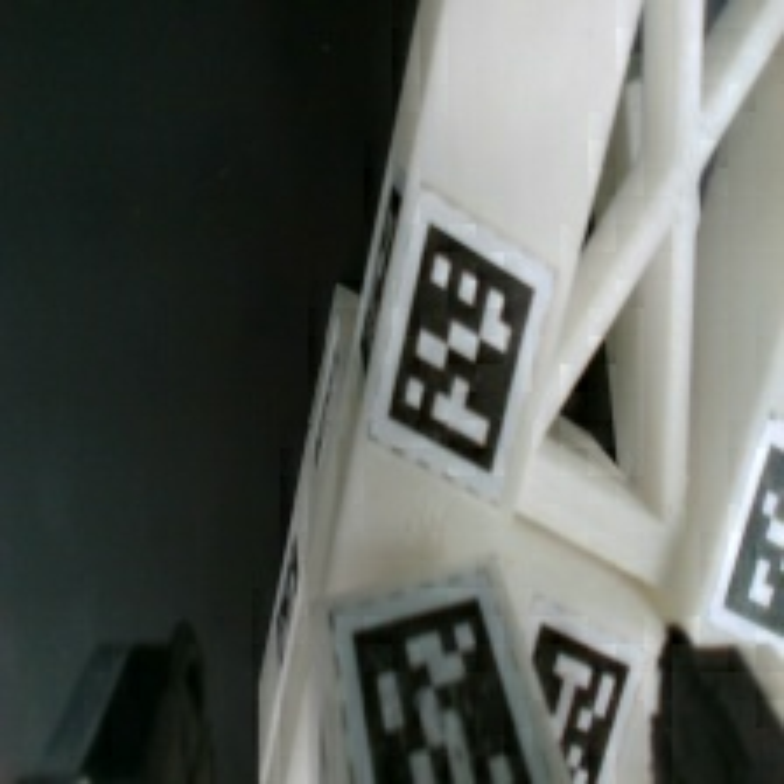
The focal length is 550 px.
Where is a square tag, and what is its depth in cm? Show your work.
Location: (449, 379)
Edges: (382, 328), (529, 361)
Size in pixels = sqrt((529 - 382)^2 + (361 - 328)^2) = 151 px
True size: about 2.7 cm
Depth = focal length * true size / size in pixels = 550 * 2.7 / 151 = 9.8 cm
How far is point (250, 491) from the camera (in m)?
0.201
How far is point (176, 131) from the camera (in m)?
0.179
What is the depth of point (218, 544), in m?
0.203
